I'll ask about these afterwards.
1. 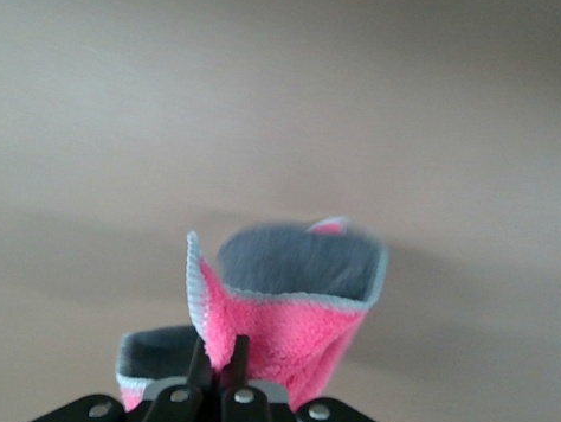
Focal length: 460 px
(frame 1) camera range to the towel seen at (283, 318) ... 18.2 cm
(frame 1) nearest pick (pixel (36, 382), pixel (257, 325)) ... Pixel (257, 325)
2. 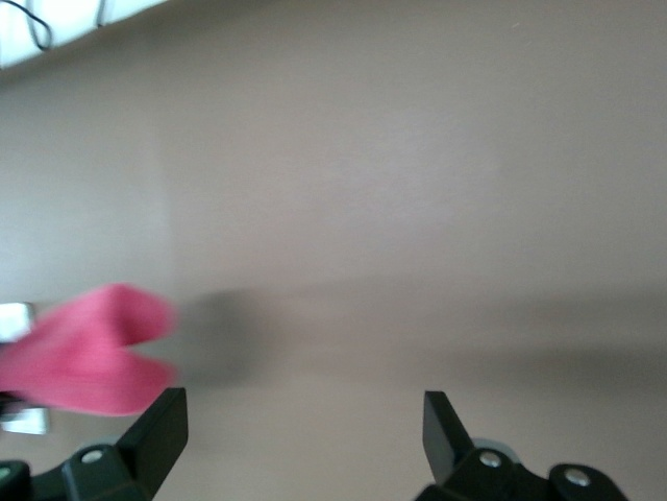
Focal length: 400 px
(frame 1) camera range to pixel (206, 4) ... 36.6 cm
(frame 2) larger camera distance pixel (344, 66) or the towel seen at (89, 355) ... Pixel (344, 66)
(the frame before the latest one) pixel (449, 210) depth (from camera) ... 37.3 cm
